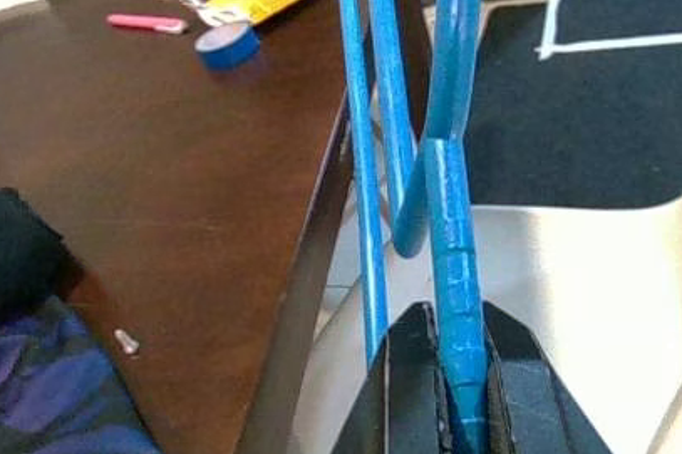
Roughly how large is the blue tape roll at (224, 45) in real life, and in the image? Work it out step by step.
Physical size ~ 5.0 cm
Edge pixels: (202, 57), (254, 31)
Size in the image = sqrt((254 - 202)**2 + (57 - 31)**2) = 58 px
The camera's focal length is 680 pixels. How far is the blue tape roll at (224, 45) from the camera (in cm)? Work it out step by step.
Distance = focal length * physical size / size in the image = 680 * 5.0 / 58 = 58.6 cm
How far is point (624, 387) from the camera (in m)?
0.579
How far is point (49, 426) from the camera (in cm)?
29.7
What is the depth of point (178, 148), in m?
0.495
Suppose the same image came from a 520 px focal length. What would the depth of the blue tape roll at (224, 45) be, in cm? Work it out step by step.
Distance = focal length * physical size / size in the image = 520 * 5.0 / 58 = 44.8 cm
